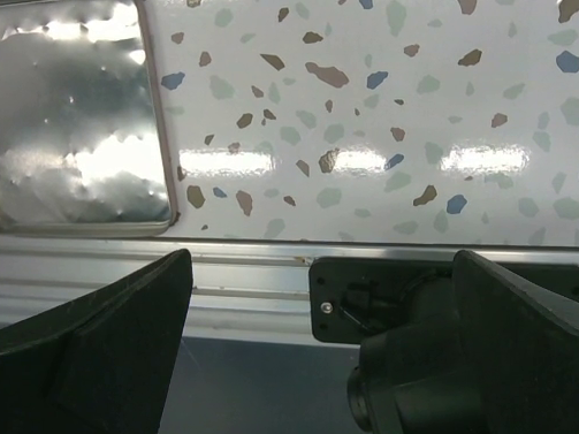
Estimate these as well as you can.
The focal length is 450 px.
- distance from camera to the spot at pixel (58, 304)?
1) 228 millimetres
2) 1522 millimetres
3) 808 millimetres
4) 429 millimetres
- 4
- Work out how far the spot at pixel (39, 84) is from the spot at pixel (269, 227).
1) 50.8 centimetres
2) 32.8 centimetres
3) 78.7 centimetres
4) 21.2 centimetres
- 4
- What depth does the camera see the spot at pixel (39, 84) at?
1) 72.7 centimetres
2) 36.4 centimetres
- 2
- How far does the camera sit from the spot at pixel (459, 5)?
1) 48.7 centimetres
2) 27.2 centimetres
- 2
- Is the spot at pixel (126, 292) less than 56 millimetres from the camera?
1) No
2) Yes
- 1
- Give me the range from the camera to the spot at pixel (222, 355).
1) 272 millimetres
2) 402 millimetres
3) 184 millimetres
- 2
